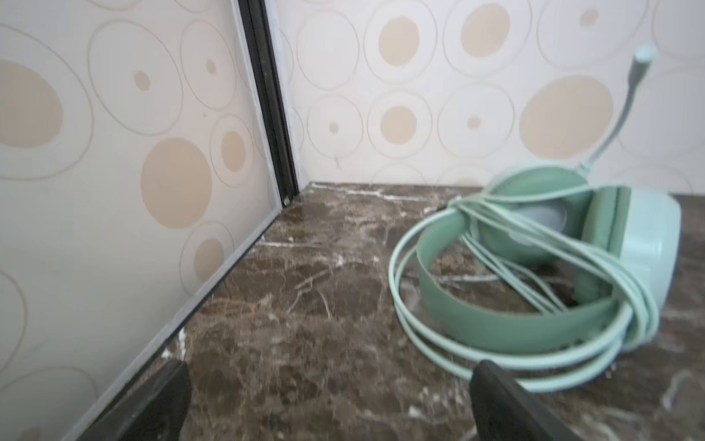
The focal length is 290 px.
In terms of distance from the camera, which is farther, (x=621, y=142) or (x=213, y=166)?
(x=621, y=142)

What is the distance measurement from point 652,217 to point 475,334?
0.462 feet

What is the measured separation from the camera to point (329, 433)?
201mm

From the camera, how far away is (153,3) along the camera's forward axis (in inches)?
11.23

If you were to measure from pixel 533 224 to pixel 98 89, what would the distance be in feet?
1.302

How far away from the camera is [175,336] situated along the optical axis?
278 millimetres

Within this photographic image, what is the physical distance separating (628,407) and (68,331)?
432mm

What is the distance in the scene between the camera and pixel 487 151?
46.0 cm

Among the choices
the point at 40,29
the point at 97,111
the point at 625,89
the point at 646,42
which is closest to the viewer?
the point at 40,29

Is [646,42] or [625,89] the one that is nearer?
[646,42]

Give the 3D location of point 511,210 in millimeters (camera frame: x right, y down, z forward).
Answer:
(148, -9, 283)

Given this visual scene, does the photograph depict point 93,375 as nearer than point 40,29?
No

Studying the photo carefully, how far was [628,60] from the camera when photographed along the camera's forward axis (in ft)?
1.216

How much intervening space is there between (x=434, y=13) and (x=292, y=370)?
43.9 centimetres

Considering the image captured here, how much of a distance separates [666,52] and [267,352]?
53.7cm

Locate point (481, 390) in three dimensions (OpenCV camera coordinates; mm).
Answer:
(38, 47, 90)

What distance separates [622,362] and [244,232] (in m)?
0.447

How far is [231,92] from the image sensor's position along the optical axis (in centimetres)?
40.9

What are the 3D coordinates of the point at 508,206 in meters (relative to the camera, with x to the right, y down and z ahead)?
(0.145, -0.013, 0.283)

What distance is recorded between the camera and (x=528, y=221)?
9.86 inches

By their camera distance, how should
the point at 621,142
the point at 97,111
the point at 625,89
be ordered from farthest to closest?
the point at 621,142, the point at 625,89, the point at 97,111

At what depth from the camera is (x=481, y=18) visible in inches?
15.09

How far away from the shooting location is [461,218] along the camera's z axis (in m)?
0.317
